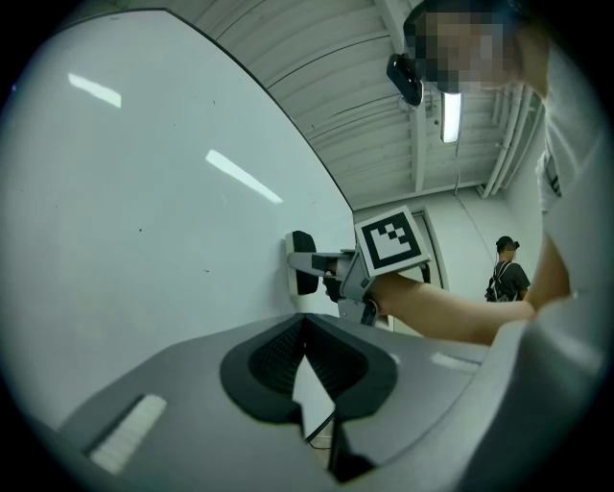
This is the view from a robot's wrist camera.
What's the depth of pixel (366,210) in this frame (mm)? 2098 mm
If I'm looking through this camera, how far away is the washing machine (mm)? No washing machine in view, so I can't say.
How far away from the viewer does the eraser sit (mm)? 239 mm
